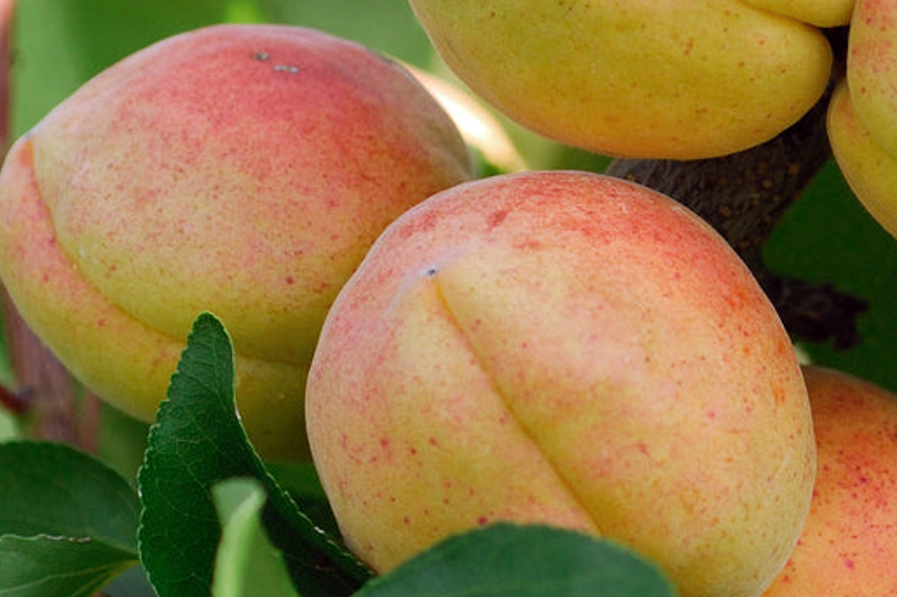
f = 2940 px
**Question:** depth from camera for the apricot seen at (566, 383)
(in inches) Reply in plain English.
**Answer:** Measured from the camera, the apricot seen at (566, 383) is 9.5 inches away.

**Question:** How far from the camera would you say the apricot cluster seen at (602, 297) is in inches? Reply in plain English.
**Answer:** The distance between the camera and the apricot cluster seen at (602, 297) comes out to 9.7 inches.

**Question:** Depth estimate for the spot at pixel (648, 68), please. (in inches) Reply in plain English.
**Answer:** The estimated depth of the spot at pixel (648, 68) from the camera is 10.2 inches.

**Question:** How far off is the apricot cluster seen at (602, 297) from the spot at pixel (648, 68) in inches? Reply in plain English.
**Answer:** The distance of the spot at pixel (648, 68) from the apricot cluster seen at (602, 297) is about 0.9 inches.

**Question:** Compute the norm of the vector from the apricot seen at (566, 383) to the spot at pixel (266, 79). (in inches) Reply in plain English.
**Answer:** The segment joining the apricot seen at (566, 383) and the spot at pixel (266, 79) has a length of 2.2 inches.

**Question:** Depth reading at the spot at pixel (16, 498) in inches? Reply in plain English.
**Answer:** From the lens, the spot at pixel (16, 498) is about 12.0 inches away.

**Question:** How far does the spot at pixel (266, 79) lie from the point of view of this shot in inches? Reply in plain English.
**Answer:** The z-distance from the camera to the spot at pixel (266, 79) is 11.0 inches.

